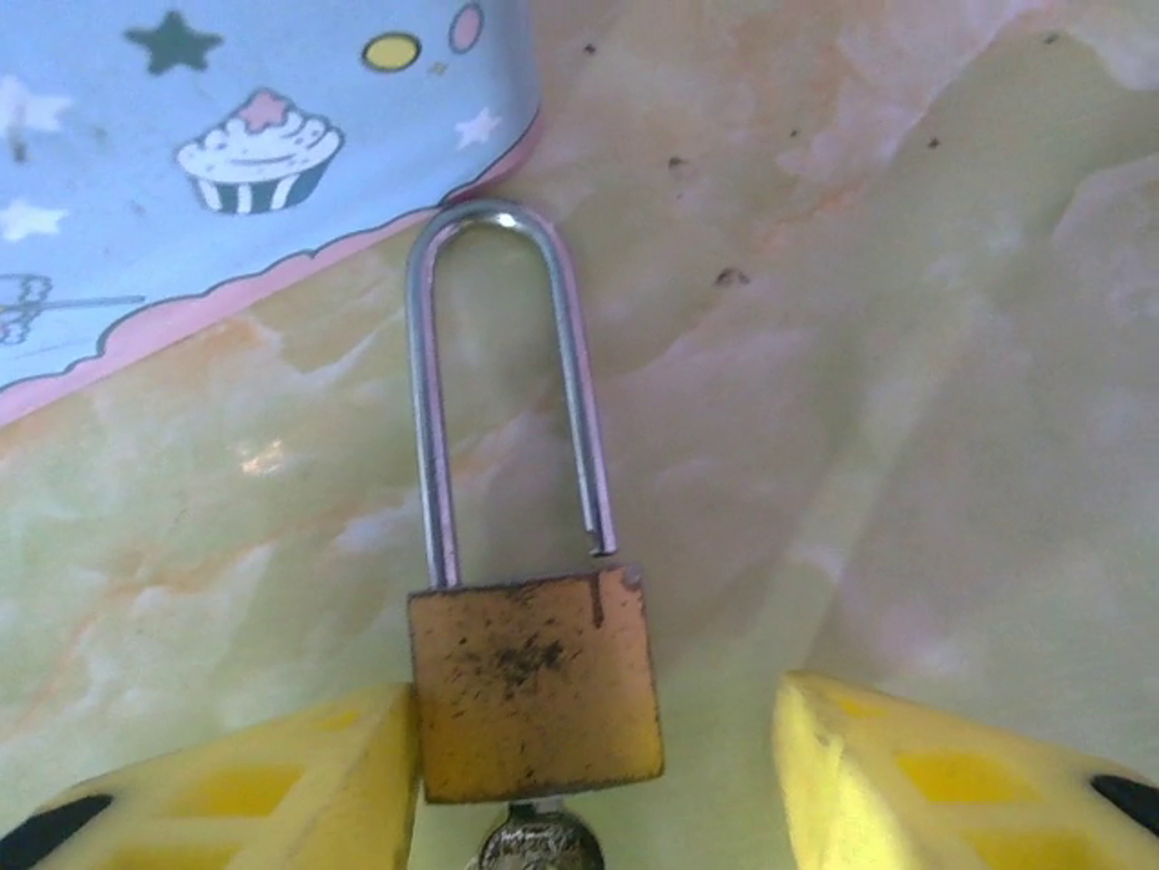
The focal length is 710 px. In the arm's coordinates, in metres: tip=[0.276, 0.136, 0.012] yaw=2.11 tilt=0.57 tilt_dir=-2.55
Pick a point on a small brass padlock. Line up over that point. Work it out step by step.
Small brass padlock: pixel (531, 680)
Going straight down, the gripper lands at: (597, 712)
Offset right in the picture ≈ -0.008 m
Offset up in the picture ≈ 0.006 m
Picture right, in the arm's axes = (cos(yaw), sin(yaw)) = (cos(2.11), sin(2.11)) = (-0.513, 0.858)
Picture up, in the arm's axes = (-sin(yaw), cos(yaw)) = (-0.858, -0.513)
Move = offset right * picture right + offset up * picture up = -0.008 * (-0.513, 0.858) + 0.006 * (-0.858, -0.513) = (-0.001, -0.010) m
Goal = tip + move = (0.276, 0.136) + (-0.001, -0.010) = (0.275, 0.126) m
Length of the move = sqrt((-0.001)^2 + (-0.010)^2) = 0.010 m
Already lined up (within 0.02 m)? 0.010 < 0.02, so yes
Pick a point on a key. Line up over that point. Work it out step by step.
Key: pixel (540, 843)
Going straight down, the gripper lands at: (597, 712)
Offset right in the picture ≈ -0.008 m
Offset up in the picture ≈ -0.015 m
Picture right, in the arm's axes = (cos(yaw), sin(yaw)) = (cos(2.11), sin(2.11)) = (-0.513, 0.858)
Picture up, in the arm's axes = (-sin(yaw), cos(yaw)) = (-0.858, -0.513)
Move = offset right * picture right + offset up * picture up = -0.008 * (-0.513, 0.858) + (-0.015) * (-0.858, -0.513) = (0.017, 0.001) m
Goal = tip + move = (0.276, 0.136) + (0.017, 0.001) = (0.293, 0.137) m
Length of the move = sqrt(0.017^2 + 0.001^2) = 0.017 m
Already lined up (within 0.02 m)? 0.017 < 0.02, so yes
